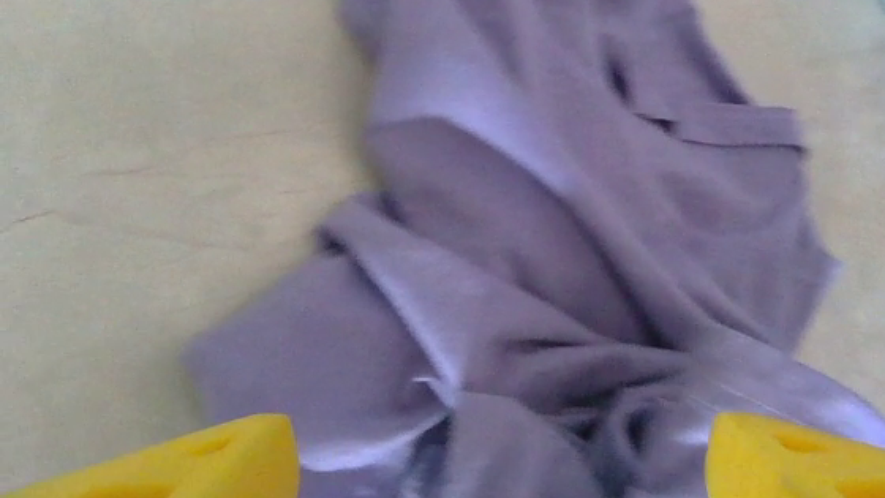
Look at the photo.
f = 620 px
1. Is the purple fabric located at (585, 269) located at the right of the gripper, in this picture? Return a boolean.
true
2. What's the forward offset of the purple fabric located at (585, 269) from the fingertips along the tool axis?
13.2 centimeters
